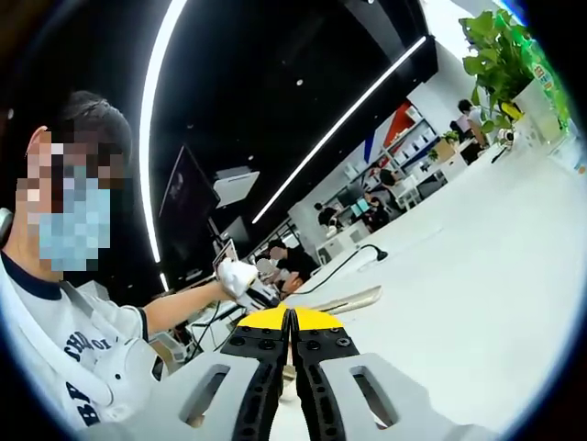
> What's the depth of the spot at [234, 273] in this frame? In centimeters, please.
36.7 centimeters
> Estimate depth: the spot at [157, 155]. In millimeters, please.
2315 millimeters
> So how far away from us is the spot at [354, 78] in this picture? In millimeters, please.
2914 millimeters
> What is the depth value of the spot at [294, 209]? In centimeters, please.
624.3 centimeters
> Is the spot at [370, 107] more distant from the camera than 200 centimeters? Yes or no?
yes
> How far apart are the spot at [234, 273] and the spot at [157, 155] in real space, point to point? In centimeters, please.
294.2 centimeters
